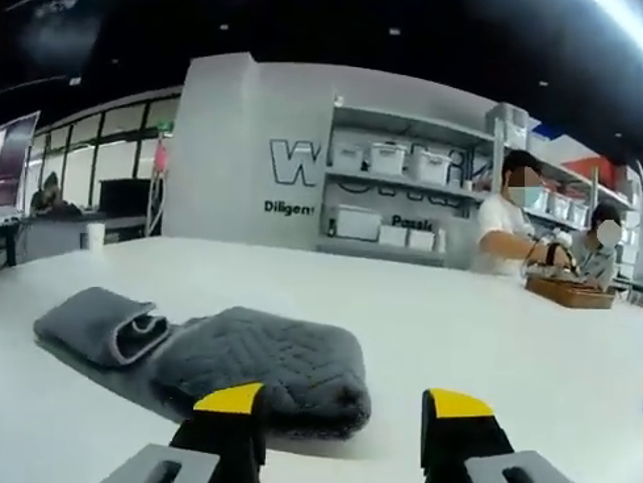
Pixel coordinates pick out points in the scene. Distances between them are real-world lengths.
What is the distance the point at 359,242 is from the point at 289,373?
2.096 m

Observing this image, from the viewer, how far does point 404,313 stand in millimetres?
481

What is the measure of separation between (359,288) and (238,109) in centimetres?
262.6

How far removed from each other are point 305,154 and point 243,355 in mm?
2703

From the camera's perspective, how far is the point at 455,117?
2618 mm

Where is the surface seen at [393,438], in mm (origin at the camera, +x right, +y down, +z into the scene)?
(56, 154, 173)

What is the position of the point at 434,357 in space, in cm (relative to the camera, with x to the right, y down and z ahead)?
(14.6, 14.9, 31.7)

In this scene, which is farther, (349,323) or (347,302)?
(347,302)

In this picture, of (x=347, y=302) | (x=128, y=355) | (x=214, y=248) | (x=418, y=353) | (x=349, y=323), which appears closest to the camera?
(x=128, y=355)

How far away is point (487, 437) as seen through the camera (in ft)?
0.183

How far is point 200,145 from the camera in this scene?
2.627 metres

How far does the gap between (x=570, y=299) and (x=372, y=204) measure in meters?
2.237

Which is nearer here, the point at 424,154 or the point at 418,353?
the point at 418,353

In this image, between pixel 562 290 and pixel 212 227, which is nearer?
pixel 562 290

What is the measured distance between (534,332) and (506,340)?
10.9cm

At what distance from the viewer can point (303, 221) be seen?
2.794m

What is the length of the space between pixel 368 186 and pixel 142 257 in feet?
7.698

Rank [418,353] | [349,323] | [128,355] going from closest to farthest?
1. [128,355]
2. [418,353]
3. [349,323]

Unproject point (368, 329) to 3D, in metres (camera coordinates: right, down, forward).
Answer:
(0.071, 0.132, 0.398)

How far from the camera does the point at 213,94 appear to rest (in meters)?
2.544

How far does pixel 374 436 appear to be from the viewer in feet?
0.577

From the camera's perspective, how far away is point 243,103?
2.595 m

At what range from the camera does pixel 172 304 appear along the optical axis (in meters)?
0.393
